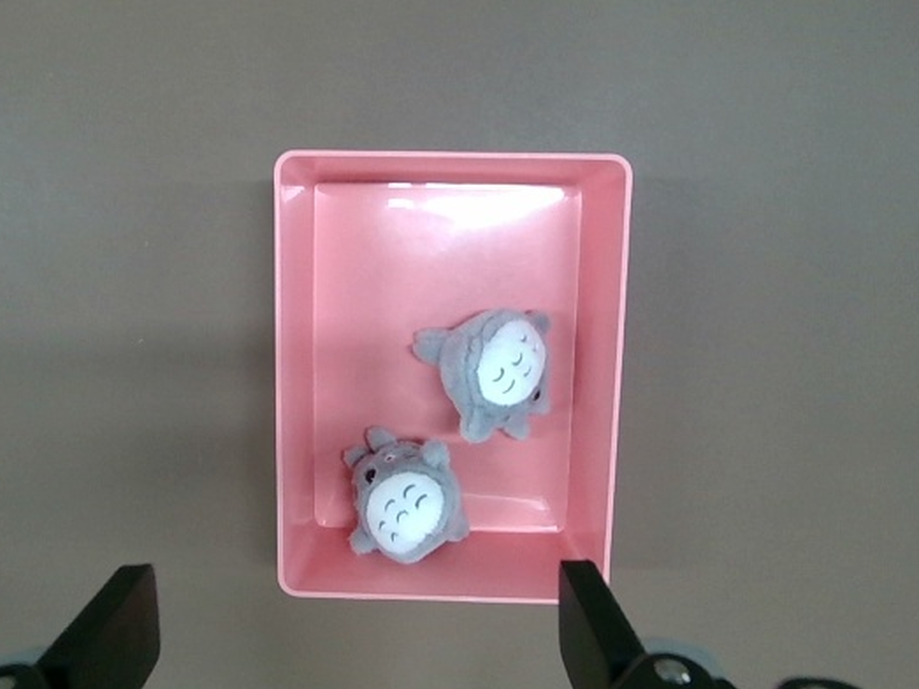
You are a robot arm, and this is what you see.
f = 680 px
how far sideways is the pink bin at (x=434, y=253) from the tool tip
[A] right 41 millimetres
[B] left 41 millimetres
A
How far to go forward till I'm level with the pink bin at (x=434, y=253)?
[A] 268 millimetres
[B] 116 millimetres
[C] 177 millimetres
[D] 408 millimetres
D
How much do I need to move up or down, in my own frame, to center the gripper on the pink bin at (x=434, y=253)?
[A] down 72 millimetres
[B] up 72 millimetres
B
